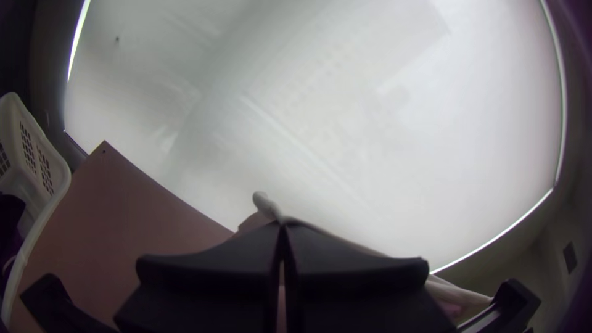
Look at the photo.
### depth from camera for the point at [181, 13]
about 31.8 cm

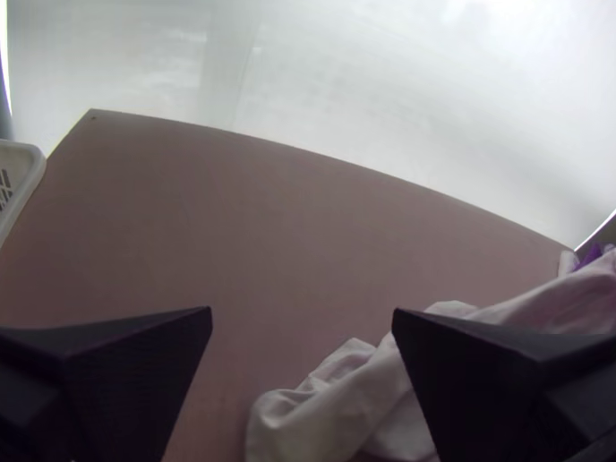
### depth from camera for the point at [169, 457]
about 17.1 cm

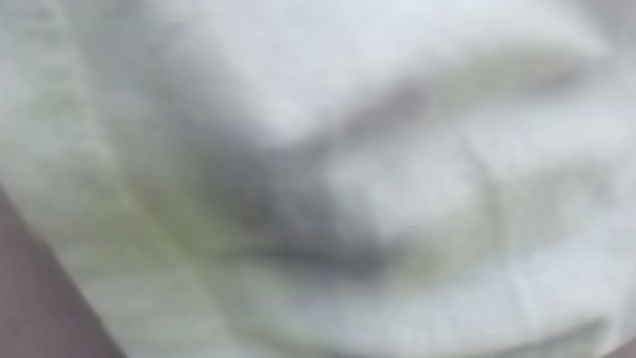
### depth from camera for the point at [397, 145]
about 8.9 cm

